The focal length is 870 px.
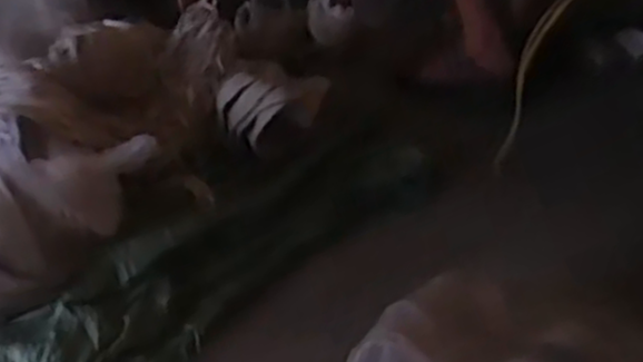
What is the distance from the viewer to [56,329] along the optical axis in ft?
3.813

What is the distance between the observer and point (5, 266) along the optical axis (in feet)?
3.793

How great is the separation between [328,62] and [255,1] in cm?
20.9

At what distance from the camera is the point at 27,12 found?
5.945 ft

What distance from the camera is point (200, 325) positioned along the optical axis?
129.2 centimetres

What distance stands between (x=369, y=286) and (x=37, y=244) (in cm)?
45.9

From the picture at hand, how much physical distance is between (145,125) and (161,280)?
1.151ft

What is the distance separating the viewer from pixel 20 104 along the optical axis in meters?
1.338

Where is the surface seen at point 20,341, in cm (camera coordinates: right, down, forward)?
(-42.0, 22.3, 117.4)

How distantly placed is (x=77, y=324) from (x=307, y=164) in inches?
18.58

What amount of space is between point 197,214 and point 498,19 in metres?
0.716

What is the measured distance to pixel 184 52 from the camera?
5.248 feet

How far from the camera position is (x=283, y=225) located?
147.6cm

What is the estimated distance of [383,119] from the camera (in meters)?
1.817

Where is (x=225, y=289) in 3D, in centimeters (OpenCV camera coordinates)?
(-15.6, 17.5, 138.2)

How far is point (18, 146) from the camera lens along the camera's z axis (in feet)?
4.013

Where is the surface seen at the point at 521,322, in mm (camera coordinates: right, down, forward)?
(227, 162, 990)

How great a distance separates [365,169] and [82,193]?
437 millimetres
